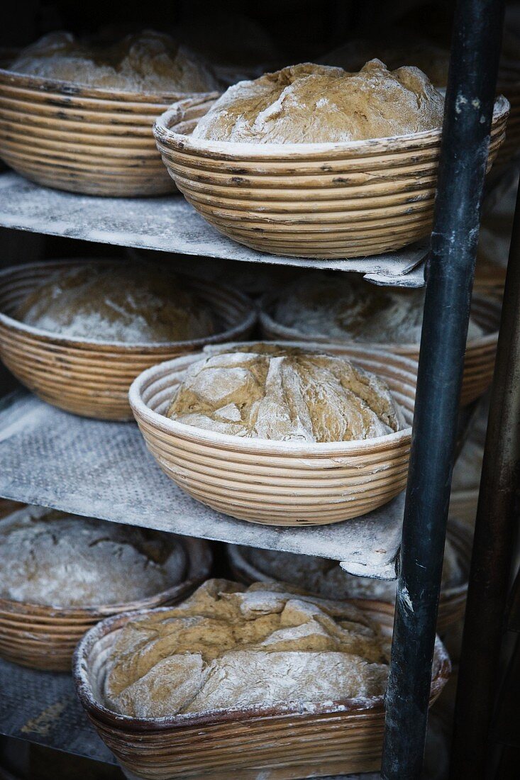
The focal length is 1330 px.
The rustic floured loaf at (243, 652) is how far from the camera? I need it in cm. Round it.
109
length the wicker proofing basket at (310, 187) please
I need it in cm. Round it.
23
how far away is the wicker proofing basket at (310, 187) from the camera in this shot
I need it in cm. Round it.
92
